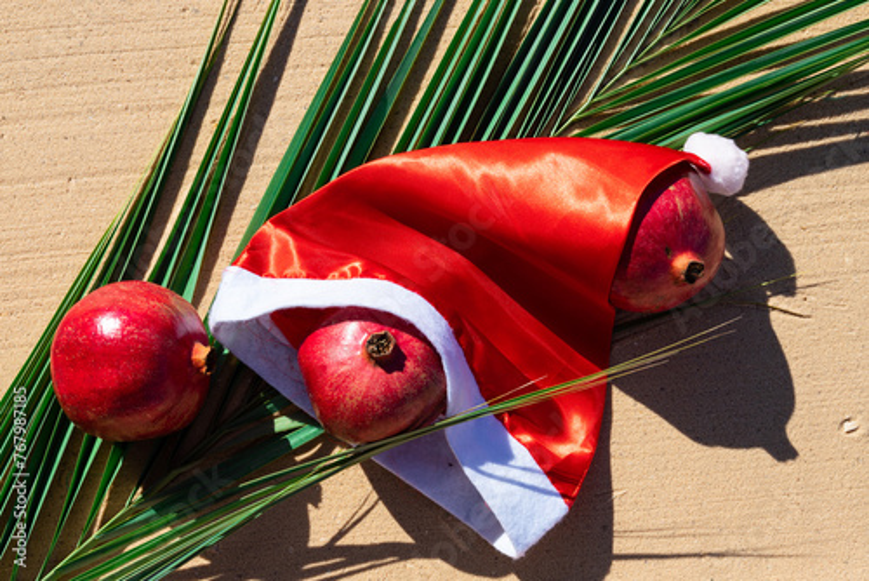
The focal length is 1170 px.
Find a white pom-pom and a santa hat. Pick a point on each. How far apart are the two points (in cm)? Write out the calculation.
White pom-pom: pixel (720, 162), depth ≈ 66.4 cm
Santa hat: pixel (466, 300), depth ≈ 69.3 cm
Offset in the image plane ≈ 16.4 cm
Depth offset = 69.3 - 66.4 = 2.9 cm
Total distance = √(offset in the image plane² + depth offset²) = √(16.4² + 2.9²) = 16.7 cm
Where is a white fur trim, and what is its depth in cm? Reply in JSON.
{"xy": [428, 461], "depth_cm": 70.5}
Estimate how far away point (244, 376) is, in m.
0.71
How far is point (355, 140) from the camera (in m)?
0.70
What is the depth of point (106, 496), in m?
0.71
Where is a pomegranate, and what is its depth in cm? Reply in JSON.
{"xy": [131, 362], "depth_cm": 63.2}
